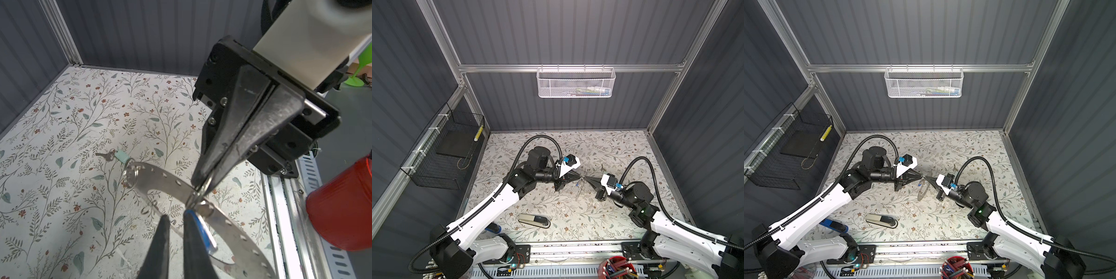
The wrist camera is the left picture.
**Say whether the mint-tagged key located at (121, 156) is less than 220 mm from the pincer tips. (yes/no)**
no

